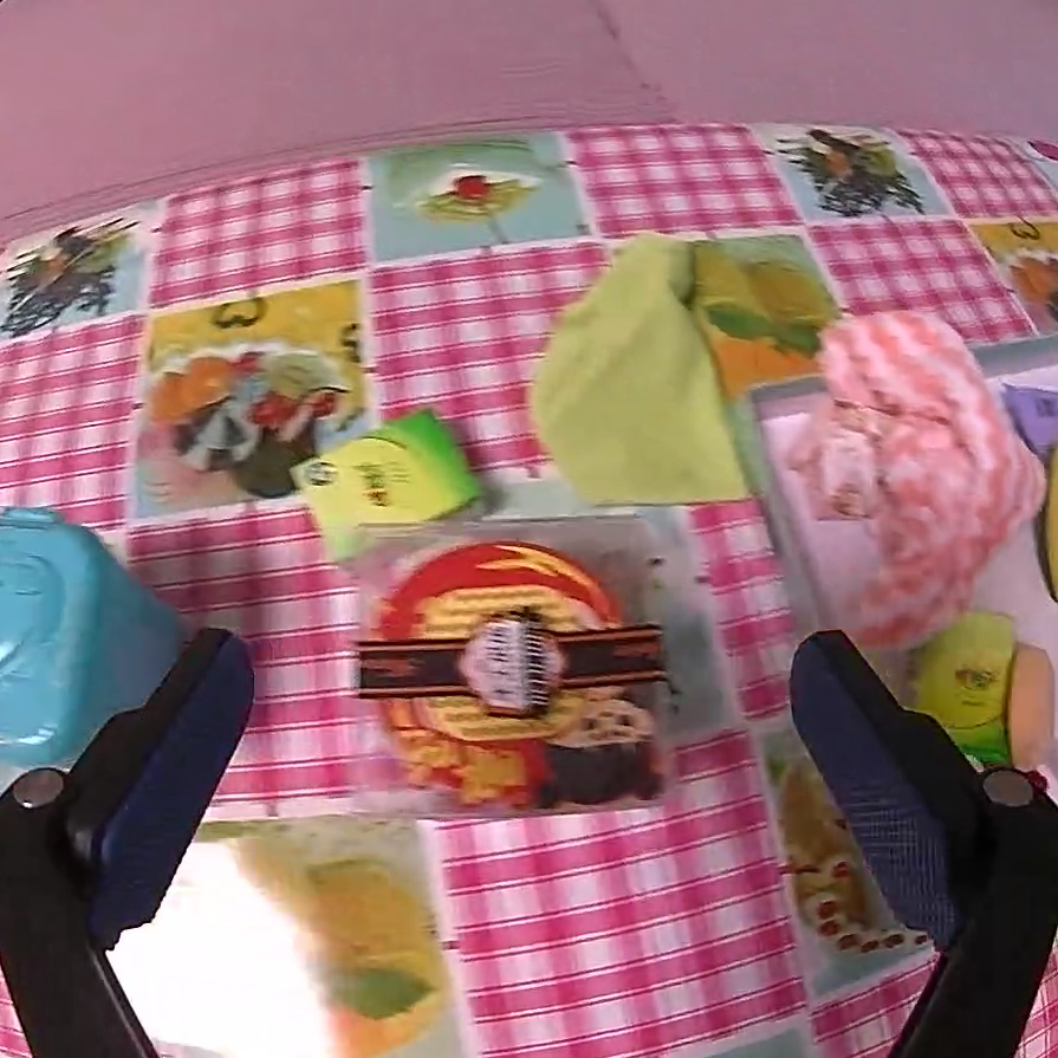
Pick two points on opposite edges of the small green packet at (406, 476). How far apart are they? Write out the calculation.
Physical size ≈ 6.4 cm
Edge pixels: (315, 519), (463, 450)
Apparent size = √((463 - 315)² + (519 - 450)²) = 163 px
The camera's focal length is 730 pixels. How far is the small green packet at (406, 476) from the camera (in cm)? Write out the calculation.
Distance from the camera = focal length × physical size / apparent size = 730 × 6.4 / 163 = 28.7 cm
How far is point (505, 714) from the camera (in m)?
0.202
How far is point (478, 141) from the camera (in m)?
0.413
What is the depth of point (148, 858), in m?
0.074
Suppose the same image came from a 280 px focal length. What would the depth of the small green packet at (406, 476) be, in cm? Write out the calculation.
Distance from the camera = focal length × physical size / apparent size = 280 × 6.4 / 163 = 11.0 cm
